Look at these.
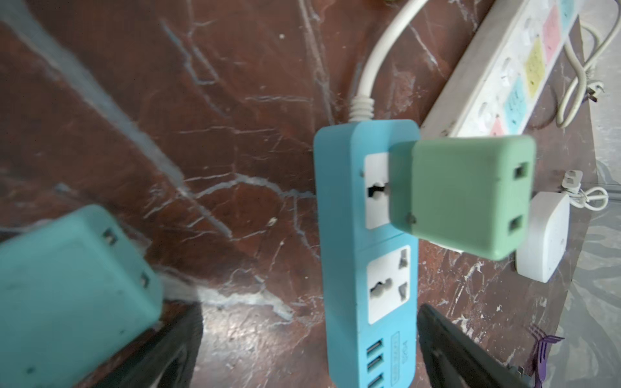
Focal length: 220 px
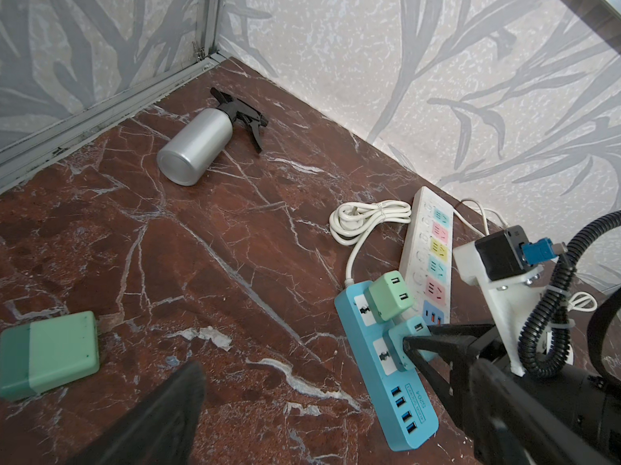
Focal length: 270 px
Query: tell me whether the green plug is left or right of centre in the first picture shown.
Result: Right
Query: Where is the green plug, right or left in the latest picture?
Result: Left
